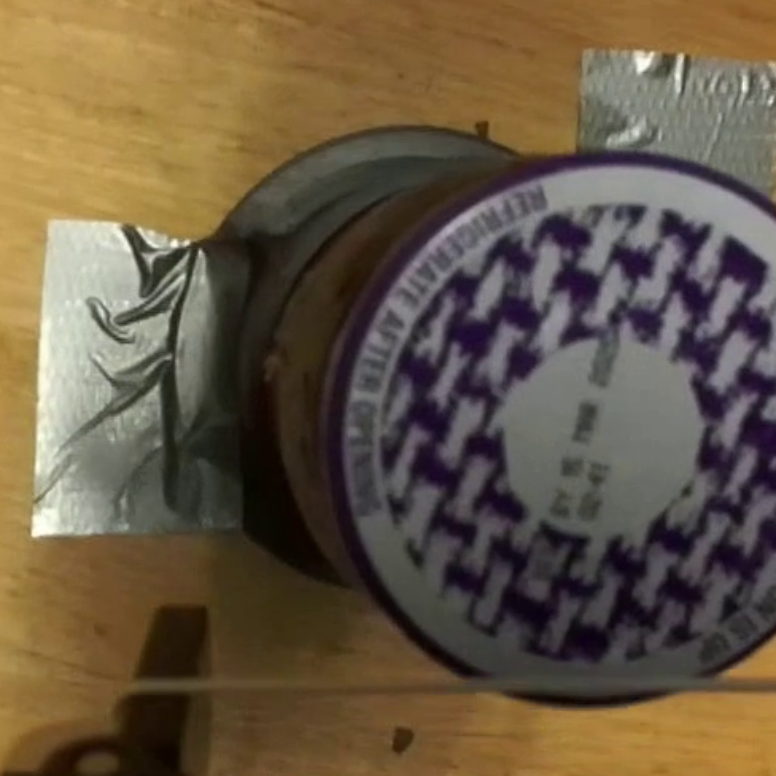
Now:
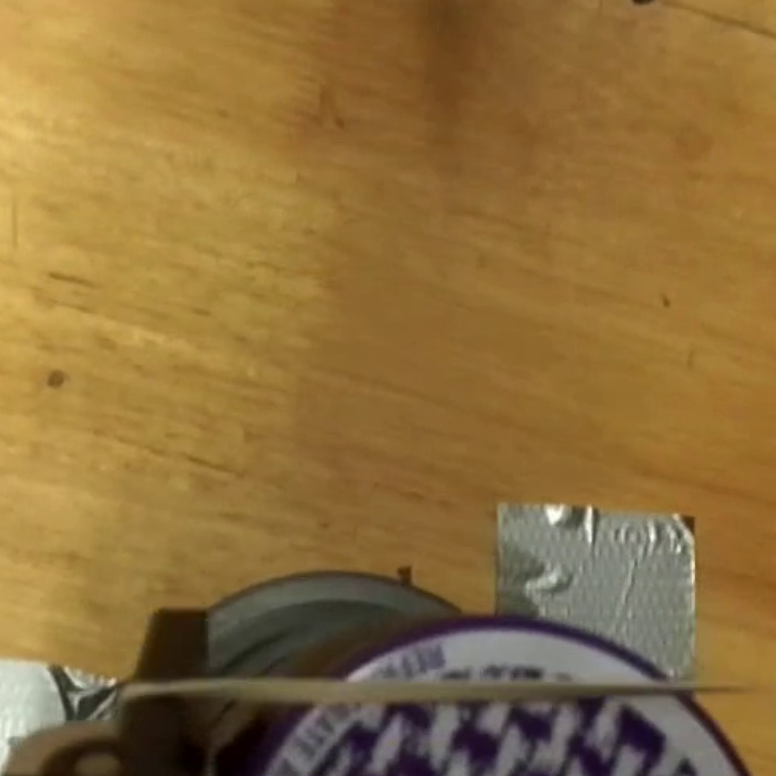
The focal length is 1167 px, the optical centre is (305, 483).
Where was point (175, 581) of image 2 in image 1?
[247, 138]
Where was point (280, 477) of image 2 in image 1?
[353, 23]
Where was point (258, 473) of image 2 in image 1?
[329, 18]
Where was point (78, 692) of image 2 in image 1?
[152, 252]
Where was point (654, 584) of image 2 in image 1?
[741, 138]
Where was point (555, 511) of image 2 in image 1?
[644, 59]
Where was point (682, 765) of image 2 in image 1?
out of view
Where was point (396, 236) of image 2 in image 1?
out of view
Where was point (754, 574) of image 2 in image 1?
out of view
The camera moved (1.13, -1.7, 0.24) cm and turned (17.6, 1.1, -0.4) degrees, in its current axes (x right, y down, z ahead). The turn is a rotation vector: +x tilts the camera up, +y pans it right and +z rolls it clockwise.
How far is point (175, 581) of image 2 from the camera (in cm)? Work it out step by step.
In image 1: (247, 138)
Lens distortion: small
With the camera's turn undone = (247, 138) rotated by (-17.6, -1.1, 0.4) degrees = (228, 505)
Shift in y = 505 - 581 = -76 px
Pixels from centre = 505 - 483 = 22 px
Depth = (focal length * move down - pixels from centre * move ahead) / shift = (1167 * (-1.7) - 22 * 0.24) / (-76) = (-1983.9 - 5.28) / (-76) = -1989.18 / (-76) = 26.2 cm
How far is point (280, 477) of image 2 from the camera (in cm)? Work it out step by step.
In image 1: (353, 23)
Lens distortion: small
With the camera's turn undone = (353, 23) rotated by (-17.6, -1.1, 0.4) degrees = (330, 404)
Shift in y = 404 - 477 = -73 px
Pixels from centre = 404 - 483 = -79 px
Depth = (focal length * move down - pixels from centre * move ahead) / shift = (1167 * (-1.7) - (-79) * 0.24) / (-73) = (-1983.9 - (-18.96)) / (-73) = -1964.94 / (-73) = 26.9 cm
